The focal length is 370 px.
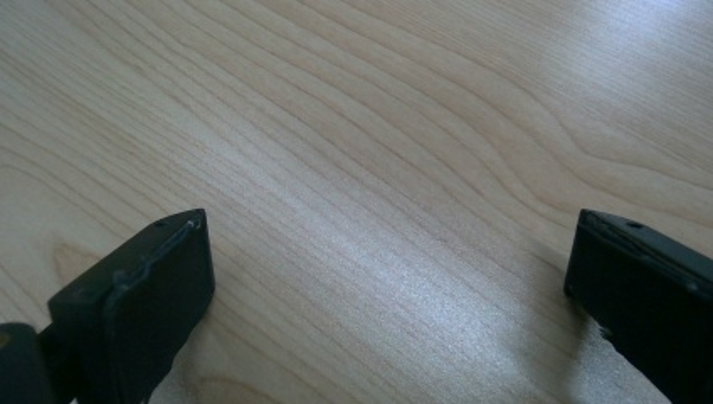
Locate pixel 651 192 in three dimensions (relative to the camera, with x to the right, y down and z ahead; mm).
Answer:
(89, -3, 109)

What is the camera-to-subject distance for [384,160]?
0.377ft

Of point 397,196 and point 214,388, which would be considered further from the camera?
point 397,196

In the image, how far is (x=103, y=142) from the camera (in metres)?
0.12

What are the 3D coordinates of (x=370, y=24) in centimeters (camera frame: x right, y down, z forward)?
(0.6, -7.0, 14.3)

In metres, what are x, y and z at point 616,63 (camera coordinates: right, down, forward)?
(0.096, -0.051, 0.134)

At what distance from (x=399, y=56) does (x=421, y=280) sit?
84 millimetres

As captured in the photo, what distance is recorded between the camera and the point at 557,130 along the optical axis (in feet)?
0.39

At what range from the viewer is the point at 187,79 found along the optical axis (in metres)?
0.13

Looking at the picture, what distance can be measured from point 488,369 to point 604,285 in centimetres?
3.4

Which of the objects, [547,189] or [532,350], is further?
[547,189]

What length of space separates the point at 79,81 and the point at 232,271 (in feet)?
0.32

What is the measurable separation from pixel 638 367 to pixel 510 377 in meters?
0.03

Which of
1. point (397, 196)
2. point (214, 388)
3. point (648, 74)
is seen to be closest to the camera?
point (214, 388)

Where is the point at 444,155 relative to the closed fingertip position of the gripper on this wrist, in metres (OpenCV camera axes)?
(0.019, -0.021, 0.003)

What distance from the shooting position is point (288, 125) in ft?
0.40

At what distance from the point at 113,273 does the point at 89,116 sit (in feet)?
0.30

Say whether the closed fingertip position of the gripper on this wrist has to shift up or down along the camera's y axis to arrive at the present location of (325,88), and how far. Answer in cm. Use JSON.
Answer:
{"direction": "up", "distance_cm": 4.6}

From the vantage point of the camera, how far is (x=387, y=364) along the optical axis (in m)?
0.09

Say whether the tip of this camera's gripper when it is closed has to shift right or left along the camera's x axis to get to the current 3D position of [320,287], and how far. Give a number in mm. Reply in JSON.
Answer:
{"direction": "left", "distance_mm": 18}

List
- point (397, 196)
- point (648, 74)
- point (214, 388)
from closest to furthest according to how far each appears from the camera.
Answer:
point (214, 388) → point (397, 196) → point (648, 74)

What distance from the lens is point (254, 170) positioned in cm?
11.3

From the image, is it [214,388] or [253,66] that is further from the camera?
[253,66]

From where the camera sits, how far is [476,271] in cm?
9.9

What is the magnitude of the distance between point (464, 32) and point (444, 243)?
88 millimetres

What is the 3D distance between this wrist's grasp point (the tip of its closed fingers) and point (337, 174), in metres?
0.02

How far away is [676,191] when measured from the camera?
11.0cm
